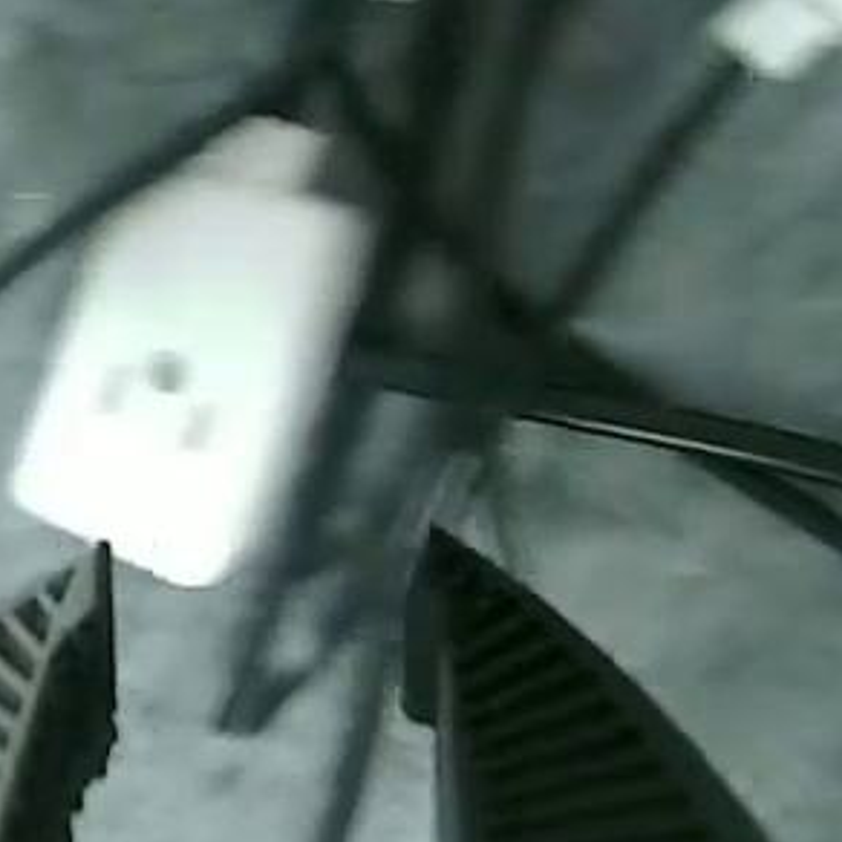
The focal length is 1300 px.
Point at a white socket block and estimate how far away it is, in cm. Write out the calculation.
Position in the image: (188, 396)
Opposite edges: (124, 551), (276, 121)
Size in pixels = √((276 − 124)² + (551 − 121)²) = 456 px
Actual size ≈ 5.7 cm
Distance from the camera = focal length × actual size ÷ size in pixels = 1300 × 5.7 ÷ 456 = 16.2 cm
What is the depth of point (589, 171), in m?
0.17
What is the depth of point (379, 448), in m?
0.18
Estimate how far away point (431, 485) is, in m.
0.18
